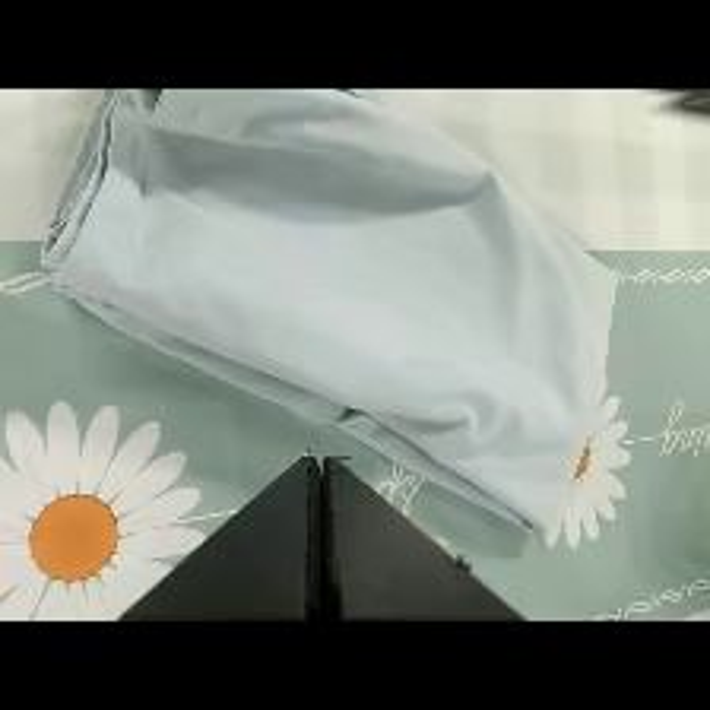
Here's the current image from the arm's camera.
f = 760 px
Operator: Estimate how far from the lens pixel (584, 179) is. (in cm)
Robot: 51.5
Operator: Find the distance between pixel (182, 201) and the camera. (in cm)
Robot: 36.9
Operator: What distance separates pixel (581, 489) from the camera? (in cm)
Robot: 49.5
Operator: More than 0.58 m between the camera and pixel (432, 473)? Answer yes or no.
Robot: No
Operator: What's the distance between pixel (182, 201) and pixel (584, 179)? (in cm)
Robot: 28.8
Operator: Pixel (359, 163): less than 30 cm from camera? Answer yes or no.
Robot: No
